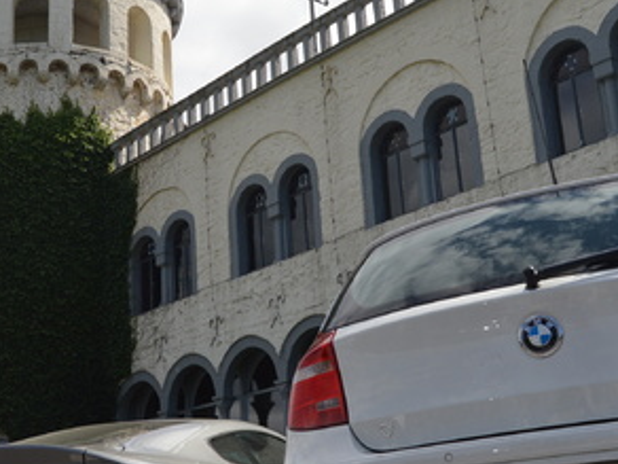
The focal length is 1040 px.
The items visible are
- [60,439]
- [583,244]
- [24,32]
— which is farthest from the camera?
[24,32]

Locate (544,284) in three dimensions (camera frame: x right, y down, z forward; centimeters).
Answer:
(67, 15, 307)

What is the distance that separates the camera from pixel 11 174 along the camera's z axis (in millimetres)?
22829

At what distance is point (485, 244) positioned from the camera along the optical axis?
3.45 meters

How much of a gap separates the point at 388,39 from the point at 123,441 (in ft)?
45.2

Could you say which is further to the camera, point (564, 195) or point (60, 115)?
point (60, 115)

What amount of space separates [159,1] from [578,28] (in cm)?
1479

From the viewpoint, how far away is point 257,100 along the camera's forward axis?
20.2 metres

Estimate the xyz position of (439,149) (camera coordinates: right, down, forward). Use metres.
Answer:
(2.04, -1.31, 16.95)

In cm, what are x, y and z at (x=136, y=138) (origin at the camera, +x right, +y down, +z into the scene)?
(-391, -212, 2329)

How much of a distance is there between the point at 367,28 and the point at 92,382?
9.57 metres

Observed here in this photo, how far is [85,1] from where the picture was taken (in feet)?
88.5

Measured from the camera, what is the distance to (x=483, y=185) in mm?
15820

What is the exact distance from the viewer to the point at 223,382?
19209mm

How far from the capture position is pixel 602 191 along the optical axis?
349cm

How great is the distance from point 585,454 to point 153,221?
1964 cm

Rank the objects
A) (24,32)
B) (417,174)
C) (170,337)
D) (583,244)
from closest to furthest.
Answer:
(583,244), (417,174), (170,337), (24,32)

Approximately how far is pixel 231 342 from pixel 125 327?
3.58 m

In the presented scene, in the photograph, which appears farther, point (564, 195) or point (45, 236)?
point (45, 236)

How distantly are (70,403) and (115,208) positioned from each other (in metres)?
4.48

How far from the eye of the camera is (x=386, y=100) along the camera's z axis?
17.7 metres

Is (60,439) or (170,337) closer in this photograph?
(60,439)

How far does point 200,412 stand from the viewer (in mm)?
20107
